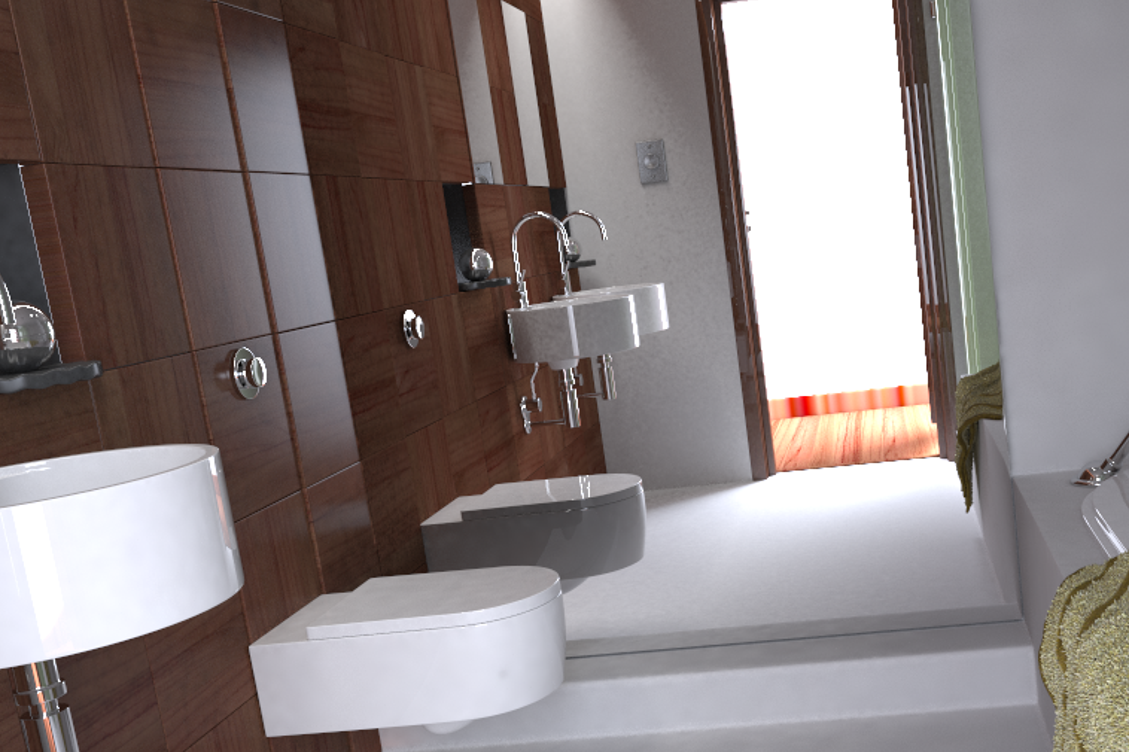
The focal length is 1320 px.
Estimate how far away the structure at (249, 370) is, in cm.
249.0
